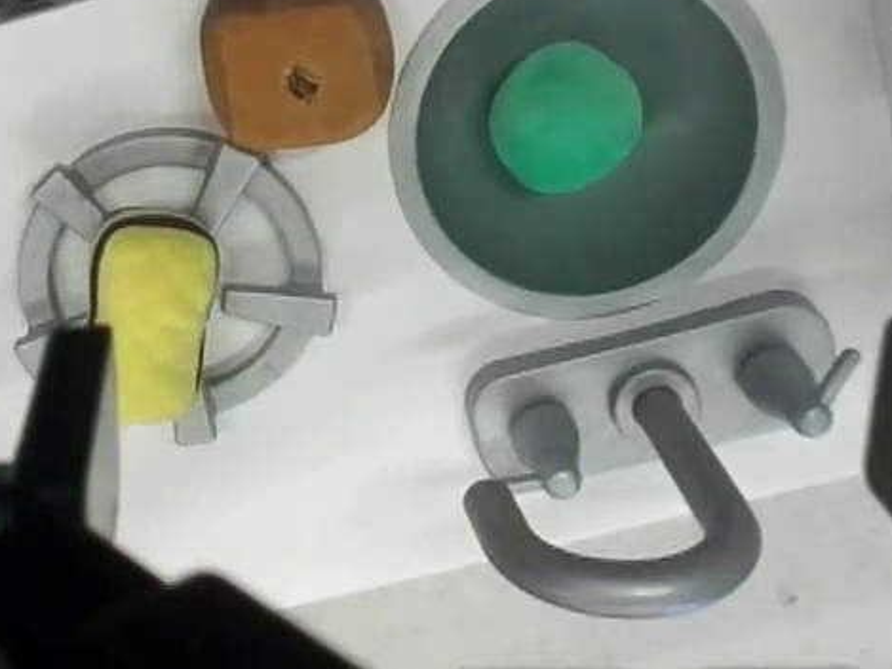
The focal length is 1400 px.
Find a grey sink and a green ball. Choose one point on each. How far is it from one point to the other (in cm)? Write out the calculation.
Grey sink: at (556, 261), depth ~ 59.5 cm
Green ball: at (567, 120), depth ~ 58.1 cm
Offset in the image plane ~ 5.9 cm
Depth offset = 59.5 - 58.1 = 1.4 cm
Total distance = sqrt(offset in the image plane**2 + depth offset**2) = sqrt(5.9**2 + 1.4**2) = 6.1 cm
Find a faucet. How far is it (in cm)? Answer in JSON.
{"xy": [624, 586], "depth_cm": 47.0}
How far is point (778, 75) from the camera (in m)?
0.565
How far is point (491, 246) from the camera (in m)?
0.595
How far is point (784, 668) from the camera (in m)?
1.204
